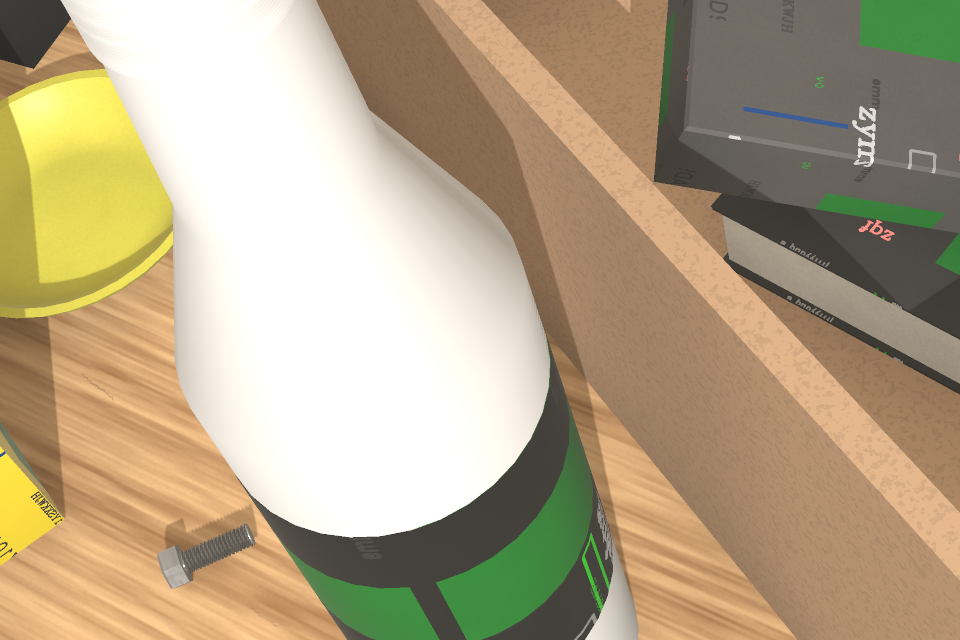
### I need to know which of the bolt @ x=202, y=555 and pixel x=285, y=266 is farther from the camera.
the bolt @ x=202, y=555

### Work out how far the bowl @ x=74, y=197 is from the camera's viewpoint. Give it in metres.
0.500 metres

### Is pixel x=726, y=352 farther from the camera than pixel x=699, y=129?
no

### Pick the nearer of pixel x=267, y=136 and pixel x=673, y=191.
pixel x=267, y=136

